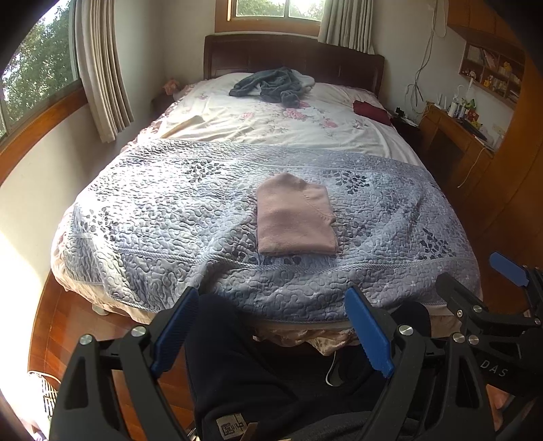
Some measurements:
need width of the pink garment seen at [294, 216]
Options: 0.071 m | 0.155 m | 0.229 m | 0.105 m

0.229 m

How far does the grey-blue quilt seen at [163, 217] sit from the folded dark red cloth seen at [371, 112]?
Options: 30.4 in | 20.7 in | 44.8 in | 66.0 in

66.0 in

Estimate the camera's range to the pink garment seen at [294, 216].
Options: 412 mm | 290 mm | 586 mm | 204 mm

586 mm

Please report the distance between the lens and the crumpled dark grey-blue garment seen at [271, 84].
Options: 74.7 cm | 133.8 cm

133.8 cm

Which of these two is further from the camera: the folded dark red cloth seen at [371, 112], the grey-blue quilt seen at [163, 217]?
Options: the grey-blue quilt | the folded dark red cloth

the folded dark red cloth

